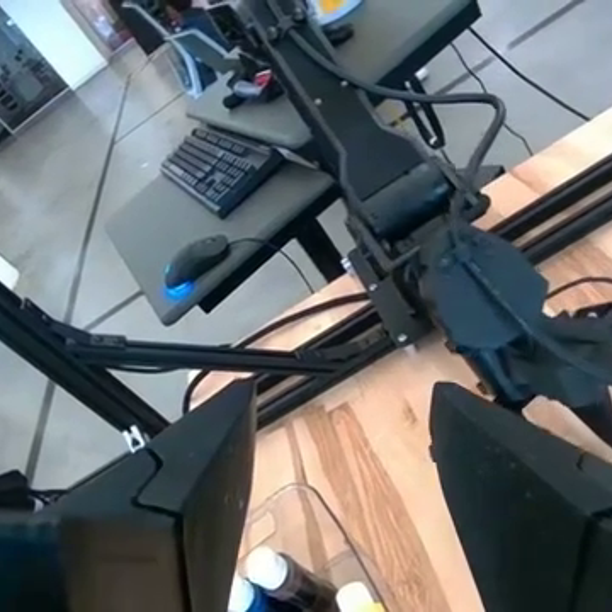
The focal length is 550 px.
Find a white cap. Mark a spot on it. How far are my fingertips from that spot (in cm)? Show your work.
Where the fingertips would meet: pixel (345, 401), depth ≈ 10.9 cm
White cap: pixel (267, 566), depth ≈ 43.1 cm
Forward = object depth - fingertip depth = 43.1 - 10.9 = 32.2 cm
Right of the fingertips ≈ -3.0 cm
Down from the fingertips ≈ 18.4 cm
Distance = √(forward² + right² + down²) = √(32.2² + (-3.0)² + 18.4²) = 37.2 cm
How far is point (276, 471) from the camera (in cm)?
62.3
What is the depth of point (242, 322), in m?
2.18
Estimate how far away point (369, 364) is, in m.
0.65
